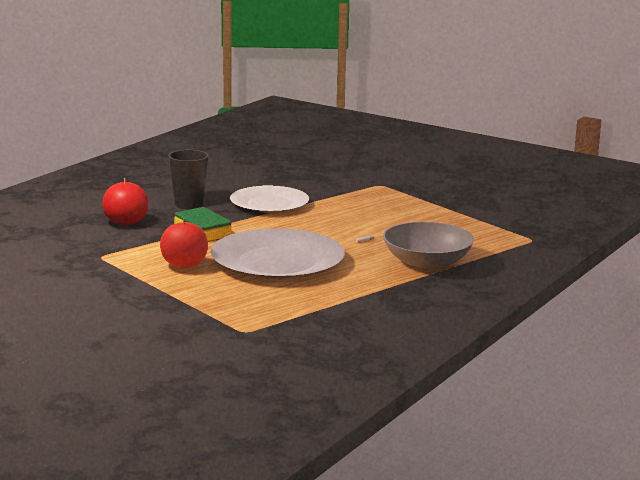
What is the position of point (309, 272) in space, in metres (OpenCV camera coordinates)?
(-0.017, 0.052, 2.247)

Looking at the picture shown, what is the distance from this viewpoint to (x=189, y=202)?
2.58m

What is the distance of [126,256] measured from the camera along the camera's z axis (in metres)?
2.35

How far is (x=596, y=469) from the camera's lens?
3.39m

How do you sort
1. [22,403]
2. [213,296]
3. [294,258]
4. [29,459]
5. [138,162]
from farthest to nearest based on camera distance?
[138,162]
[294,258]
[213,296]
[22,403]
[29,459]

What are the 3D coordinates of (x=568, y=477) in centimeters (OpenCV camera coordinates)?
(59.4, 56.8, 335.2)

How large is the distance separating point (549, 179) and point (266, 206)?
598mm

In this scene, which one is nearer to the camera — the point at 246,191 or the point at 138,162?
the point at 246,191

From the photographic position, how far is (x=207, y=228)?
2.42 m

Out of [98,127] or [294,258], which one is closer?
[294,258]

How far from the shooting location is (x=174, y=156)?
2.59 meters

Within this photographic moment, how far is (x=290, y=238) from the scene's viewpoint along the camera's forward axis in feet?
7.92

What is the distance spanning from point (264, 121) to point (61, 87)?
2016 mm

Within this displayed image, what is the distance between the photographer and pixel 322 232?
8.143ft

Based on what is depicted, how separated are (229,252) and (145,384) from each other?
1.602ft

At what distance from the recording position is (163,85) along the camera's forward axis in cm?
499.9

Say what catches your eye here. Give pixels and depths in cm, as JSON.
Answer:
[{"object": "cup", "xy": [188, 177], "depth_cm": 255.5}, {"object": "plate", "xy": [269, 198], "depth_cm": 264.0}]

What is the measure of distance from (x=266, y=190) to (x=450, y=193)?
0.36 meters
